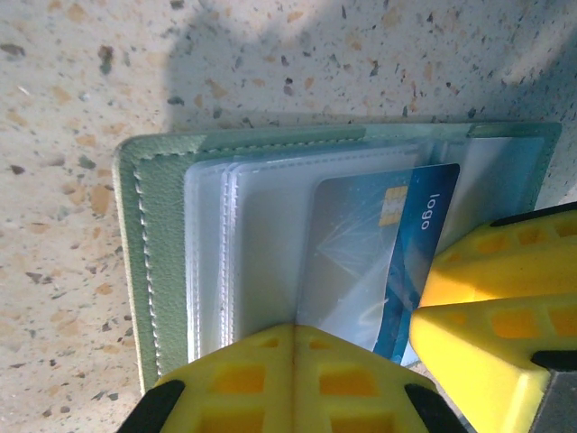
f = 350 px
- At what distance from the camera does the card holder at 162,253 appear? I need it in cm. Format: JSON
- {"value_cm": 6.7}
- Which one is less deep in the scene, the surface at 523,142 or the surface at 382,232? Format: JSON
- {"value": "surface at 382,232"}
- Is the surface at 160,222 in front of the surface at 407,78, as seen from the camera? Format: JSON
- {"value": true}
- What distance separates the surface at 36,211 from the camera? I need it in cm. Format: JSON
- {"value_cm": 6.1}
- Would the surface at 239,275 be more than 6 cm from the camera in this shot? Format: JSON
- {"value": true}
